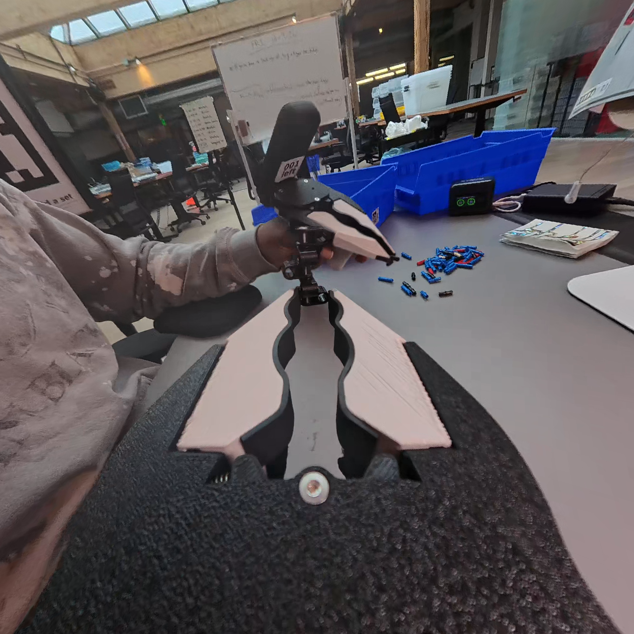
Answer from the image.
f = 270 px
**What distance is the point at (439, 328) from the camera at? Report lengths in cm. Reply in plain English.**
The point at (439, 328) appears at a camera distance of 29.1 cm.

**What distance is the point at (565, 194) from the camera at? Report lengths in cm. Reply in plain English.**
The point at (565, 194) appears at a camera distance of 44.0 cm.

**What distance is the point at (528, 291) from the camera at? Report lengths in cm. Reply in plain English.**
The point at (528, 291) appears at a camera distance of 30.7 cm.

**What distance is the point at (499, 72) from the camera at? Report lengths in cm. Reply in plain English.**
The point at (499, 72) appears at a camera distance of 457.4 cm.

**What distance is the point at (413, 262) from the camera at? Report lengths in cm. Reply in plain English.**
The point at (413, 262) appears at a camera distance of 42.4 cm.

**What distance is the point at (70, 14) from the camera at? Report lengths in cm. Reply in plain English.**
The point at (70, 14) appears at a camera distance of 348.2 cm.

